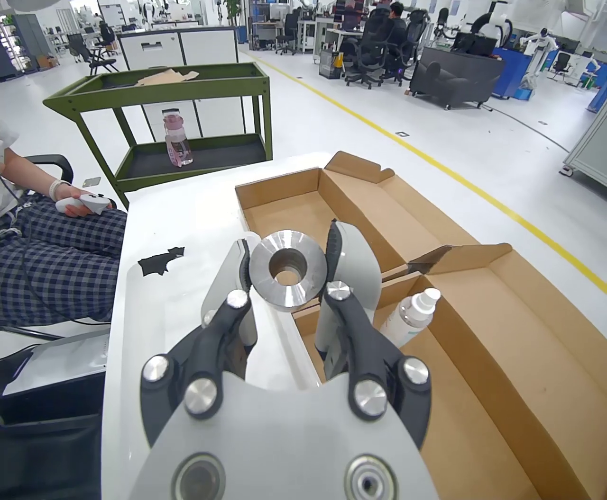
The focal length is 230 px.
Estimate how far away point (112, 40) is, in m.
3.95
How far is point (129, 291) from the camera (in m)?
0.30
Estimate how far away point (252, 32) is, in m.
4.82
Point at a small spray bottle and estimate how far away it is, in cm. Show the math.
Position in the image: (414, 313)
Endpoints: (400, 302), (425, 326)
Size in pixels = sqrt((425 - 400)^2 + (326 - 302)^2) = 35 px
Physical size: about 3.9 cm
Depth = focal length * physical size / size in pixels = 230 * 3.9 / 35 = 25.6 cm
